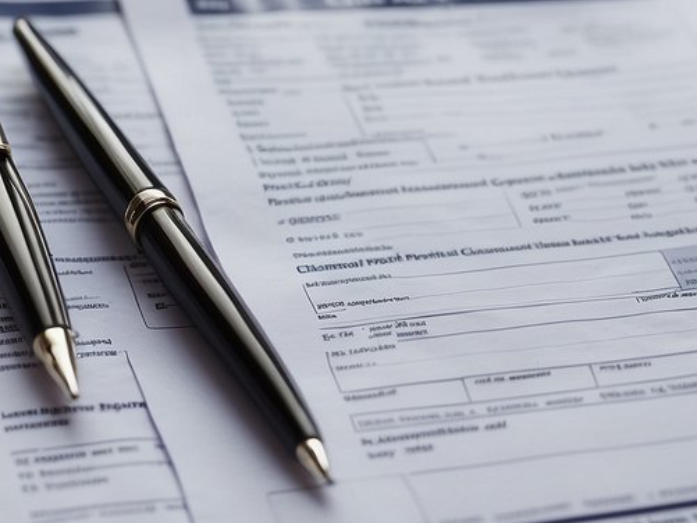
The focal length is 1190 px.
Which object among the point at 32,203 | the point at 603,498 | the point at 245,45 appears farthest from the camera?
the point at 245,45

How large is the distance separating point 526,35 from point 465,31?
0.03 meters

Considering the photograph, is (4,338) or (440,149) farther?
(440,149)

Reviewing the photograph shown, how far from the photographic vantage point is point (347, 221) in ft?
1.56

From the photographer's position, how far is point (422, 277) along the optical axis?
45 centimetres

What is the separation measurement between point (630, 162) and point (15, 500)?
294mm

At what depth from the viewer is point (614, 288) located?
0.45 meters

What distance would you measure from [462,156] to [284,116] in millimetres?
80

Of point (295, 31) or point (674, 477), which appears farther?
point (295, 31)

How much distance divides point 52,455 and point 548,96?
0.95ft

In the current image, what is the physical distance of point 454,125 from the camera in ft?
1.73

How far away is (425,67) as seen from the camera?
1.84 feet

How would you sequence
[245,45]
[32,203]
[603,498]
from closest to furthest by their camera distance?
1. [603,498]
2. [32,203]
3. [245,45]

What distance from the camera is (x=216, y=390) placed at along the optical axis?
40 cm

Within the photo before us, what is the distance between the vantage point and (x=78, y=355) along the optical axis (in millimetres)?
411

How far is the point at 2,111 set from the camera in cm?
51

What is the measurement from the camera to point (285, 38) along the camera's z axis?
0.57 meters

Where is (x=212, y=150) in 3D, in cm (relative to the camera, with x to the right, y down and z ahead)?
(-6, -5, 50)

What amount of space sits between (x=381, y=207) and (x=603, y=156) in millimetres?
106

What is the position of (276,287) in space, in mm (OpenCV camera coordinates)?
(-27, 9, 442)

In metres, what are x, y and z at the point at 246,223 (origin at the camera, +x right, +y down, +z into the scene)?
(-0.04, -0.02, 0.47)

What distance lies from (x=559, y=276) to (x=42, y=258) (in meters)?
0.19

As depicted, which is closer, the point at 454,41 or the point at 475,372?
the point at 475,372
